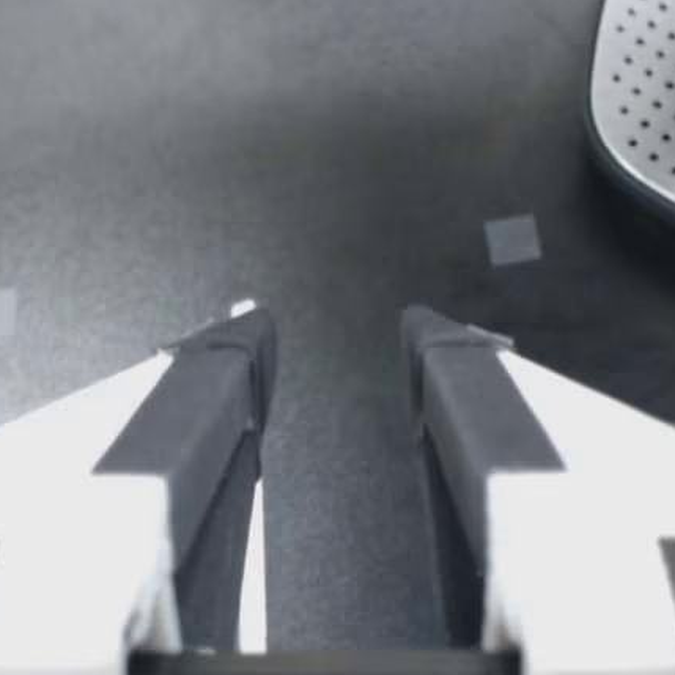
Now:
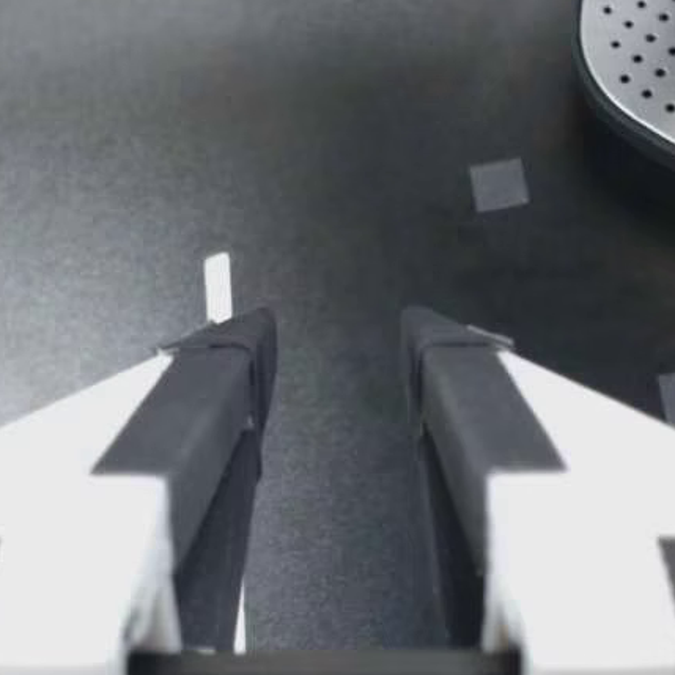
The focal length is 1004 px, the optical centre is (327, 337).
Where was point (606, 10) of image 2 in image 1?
[615, 78]
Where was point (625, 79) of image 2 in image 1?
[633, 143]
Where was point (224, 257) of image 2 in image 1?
[249, 304]
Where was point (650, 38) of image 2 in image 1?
[657, 105]
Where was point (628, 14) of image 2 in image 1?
[636, 82]
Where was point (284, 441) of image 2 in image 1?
[305, 482]
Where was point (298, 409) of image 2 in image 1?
[319, 452]
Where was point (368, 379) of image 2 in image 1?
[387, 424]
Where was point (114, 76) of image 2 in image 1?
[146, 131]
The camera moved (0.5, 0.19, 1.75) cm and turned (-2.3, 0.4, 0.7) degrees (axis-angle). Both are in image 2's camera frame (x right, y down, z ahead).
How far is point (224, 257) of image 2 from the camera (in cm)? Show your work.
Match in image 1: (249, 304)
Lens distortion: small
With the camera's turn undone = (249, 304) rotated by (2.3, -0.4, -0.7) degrees = (241, 265)
Disparity in x = 241 - 224 = 17 px
Pixels from centre = 241 - 327 = -86 px
Depth = (focal length · move right - pixels from centre · move ahead) / disparity = (1004 · 0.5 - (-86) · 1.75) / 17 = (502 - (-150.5)) / 17 = 652.5 / 17 = 38.4 cm
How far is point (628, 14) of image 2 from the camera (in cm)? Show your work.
Match in image 1: (636, 82)
Lens distortion: small
With the camera's turn undone = (636, 82) rotated by (2.3, -0.4, -0.7) degrees = (628, 35)
Disparity in y = 35 - 14 = 21 px
Pixels from centre = 35 - 337 = -302 px
Depth = (focal length · move down - pixels from centre · move ahead) / disparity = (1004 · 0.19 - (-302) · 1.75) / 21 = (190.76 - (-528.5)) / 21 = 719.26 / 21 = 34.3 cm
